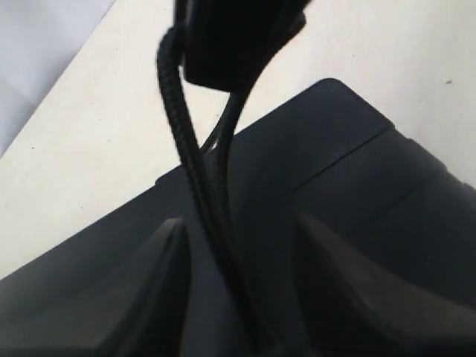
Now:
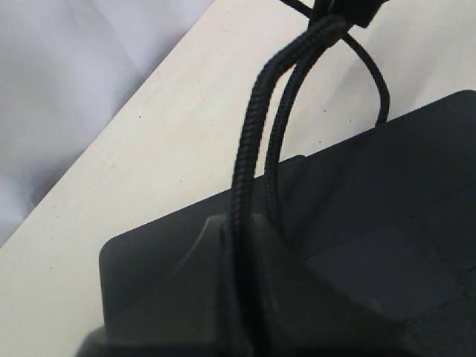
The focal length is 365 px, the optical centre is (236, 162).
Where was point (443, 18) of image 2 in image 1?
[313, 17]
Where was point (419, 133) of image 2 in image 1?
[286, 125]
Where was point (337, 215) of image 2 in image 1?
[219, 213]
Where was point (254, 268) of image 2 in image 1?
on the gripper
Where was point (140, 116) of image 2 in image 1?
[33, 147]
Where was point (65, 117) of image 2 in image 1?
out of view
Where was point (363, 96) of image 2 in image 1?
[250, 97]
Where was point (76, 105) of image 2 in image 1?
out of view
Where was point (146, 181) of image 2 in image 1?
[44, 213]
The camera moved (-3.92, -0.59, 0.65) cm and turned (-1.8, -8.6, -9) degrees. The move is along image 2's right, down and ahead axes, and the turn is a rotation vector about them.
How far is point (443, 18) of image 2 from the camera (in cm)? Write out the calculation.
Same point in image 1: (313, 17)
Lens distortion: small
Corrected for the turn = (313, 17) rotated by (1.8, 8.6, 9) degrees = (398, 15)
Shift in x = 398 - 443 = -45 px
Pixels from centre = 398 - 236 = 162 px
Depth = (focal length * move right - pixels from centre * move ahead) / shift = (365 * (-3.92) - 162 * 0.65) / (-45) = (-1430.8 - 105.3) / (-45) = -1536.1 / (-45) = 34.1 cm
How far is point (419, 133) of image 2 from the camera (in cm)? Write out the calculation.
Same point in image 1: (286, 125)
Lens distortion: small
Corrected for the turn = (286, 125) rotated by (1.8, 8.6, 9) degrees = (350, 125)
Shift in x = 350 - 419 = -69 px
Pixels from centre = 350 - 236 = 114 px
Depth = (focal length * move right - pixels from centre * move ahead) / shift = (365 * (-3.92) - 114 * 0.65) / (-69) = (-1430.8 - 74.1) / (-69) = -1504.9 / (-69) = 21.8 cm
